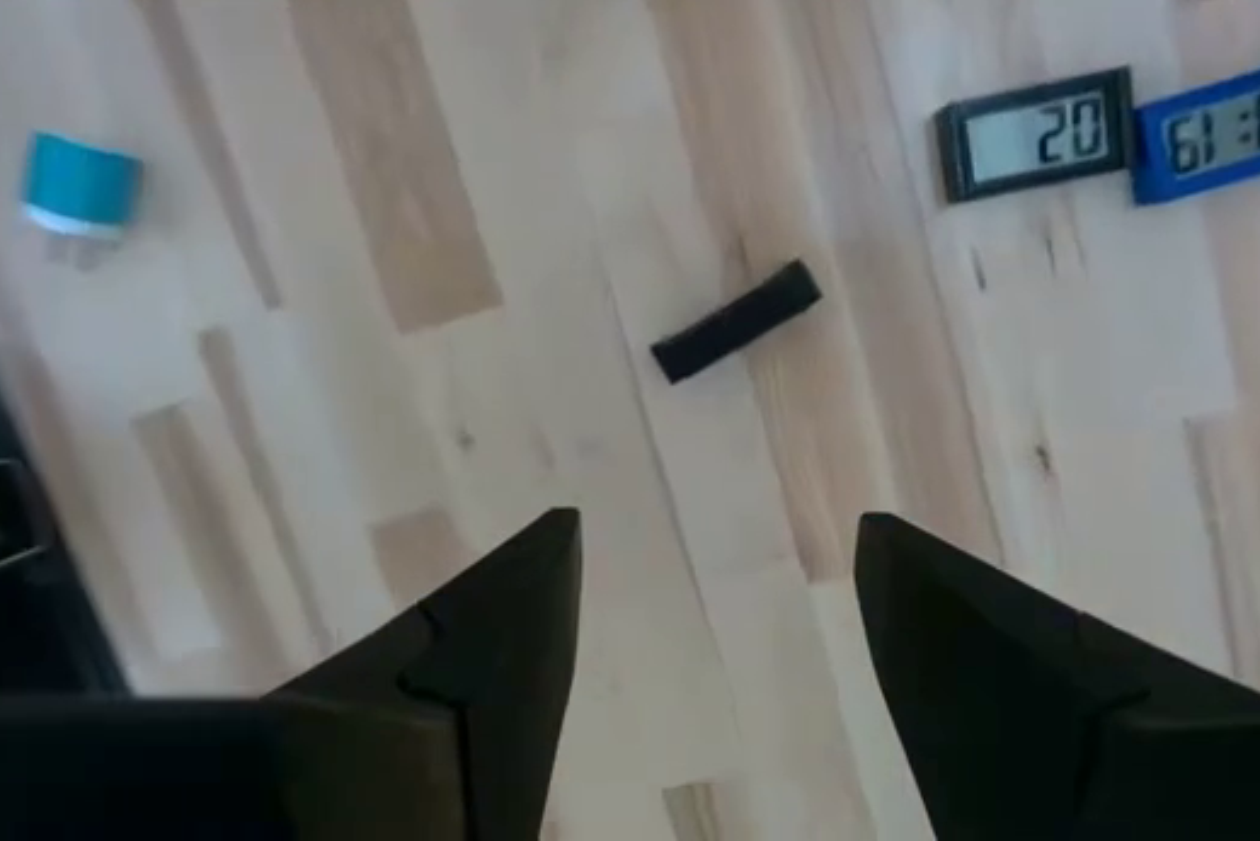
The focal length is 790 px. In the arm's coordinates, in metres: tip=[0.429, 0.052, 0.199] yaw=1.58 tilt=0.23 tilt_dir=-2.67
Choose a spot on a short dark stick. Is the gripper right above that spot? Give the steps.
Short dark stick: at (737, 323)
Where the gripper would land: (730, 376)
Offset right in the image ≈ 0.001 m
Offset up in the image ≈ 0.022 m
Image right, in the arm's axes = (cos(yaw), sin(yaw)) = (cos(1.58), sin(1.58)) = (-0.009, 1.000)
Image up, in the arm's axes = (-sin(yaw), cos(yaw)) = (-1.000, -0.009)
Move = offset right × image right + offset up × image up = 0.001 × (-0.009, 1.000) + 0.022 × (-1.000, -0.009) = (-0.022, 0.001) m
Goal = tip + move = (0.429, 0.052) + (-0.022, 0.001) = (0.407, 0.053) m
Distance to move = √((-0.022)² + 0.001²) = 0.022 m
Lined up (within 0.02 m)? 0.022 ≥ 0.02, so no
